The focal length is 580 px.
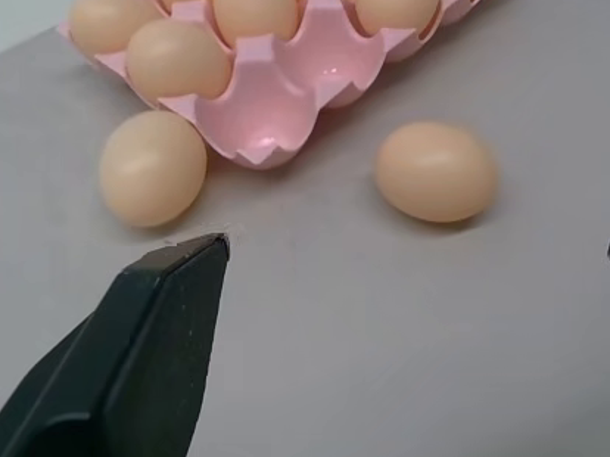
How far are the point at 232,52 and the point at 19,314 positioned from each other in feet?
0.454

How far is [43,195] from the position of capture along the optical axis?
25.4 cm

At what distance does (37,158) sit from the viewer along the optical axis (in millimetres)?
269

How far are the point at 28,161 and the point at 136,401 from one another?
23.1cm

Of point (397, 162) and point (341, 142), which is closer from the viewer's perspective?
point (397, 162)

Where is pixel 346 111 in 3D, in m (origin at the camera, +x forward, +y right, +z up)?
(0.277, 0.021, 0.056)

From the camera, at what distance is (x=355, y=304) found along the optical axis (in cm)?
21.0

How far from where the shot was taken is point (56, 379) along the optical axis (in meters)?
0.064

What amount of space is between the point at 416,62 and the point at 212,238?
23.2cm

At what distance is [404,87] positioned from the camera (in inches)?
11.23

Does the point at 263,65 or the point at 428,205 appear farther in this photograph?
the point at 263,65

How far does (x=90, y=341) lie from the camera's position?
6.8 centimetres

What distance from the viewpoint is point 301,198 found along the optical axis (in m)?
0.244

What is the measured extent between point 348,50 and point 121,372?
23.3 centimetres

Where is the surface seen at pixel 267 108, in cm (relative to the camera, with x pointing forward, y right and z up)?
(25.4, -1.6, 5.2)

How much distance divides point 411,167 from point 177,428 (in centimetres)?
15.3

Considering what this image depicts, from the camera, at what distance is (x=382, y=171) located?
21.9cm

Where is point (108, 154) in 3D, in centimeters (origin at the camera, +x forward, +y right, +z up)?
(22.2, -7.2, 2.8)

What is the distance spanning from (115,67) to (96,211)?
63 mm

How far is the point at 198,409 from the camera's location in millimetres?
86
